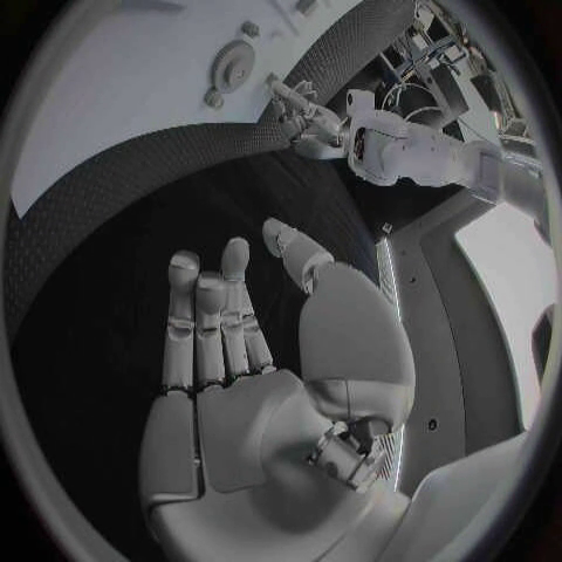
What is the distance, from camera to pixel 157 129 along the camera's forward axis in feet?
0.384

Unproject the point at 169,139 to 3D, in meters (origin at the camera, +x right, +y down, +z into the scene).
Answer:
(-0.145, -0.151, 0.150)

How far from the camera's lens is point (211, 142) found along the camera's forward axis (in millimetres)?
232

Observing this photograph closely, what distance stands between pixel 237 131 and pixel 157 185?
18.3 centimetres

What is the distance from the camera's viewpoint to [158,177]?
0.183 meters

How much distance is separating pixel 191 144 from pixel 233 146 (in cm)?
13.9

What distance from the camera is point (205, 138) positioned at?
21.1cm

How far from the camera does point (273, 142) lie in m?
0.467

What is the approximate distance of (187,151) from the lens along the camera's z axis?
200 millimetres

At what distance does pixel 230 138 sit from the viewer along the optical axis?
0.269 metres

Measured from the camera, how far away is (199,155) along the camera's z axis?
234 mm

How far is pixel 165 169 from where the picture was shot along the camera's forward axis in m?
0.185

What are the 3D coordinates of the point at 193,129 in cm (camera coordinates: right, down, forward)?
(-12.3, -17.9, 17.3)

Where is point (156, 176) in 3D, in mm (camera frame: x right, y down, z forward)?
(-182, -126, 177)
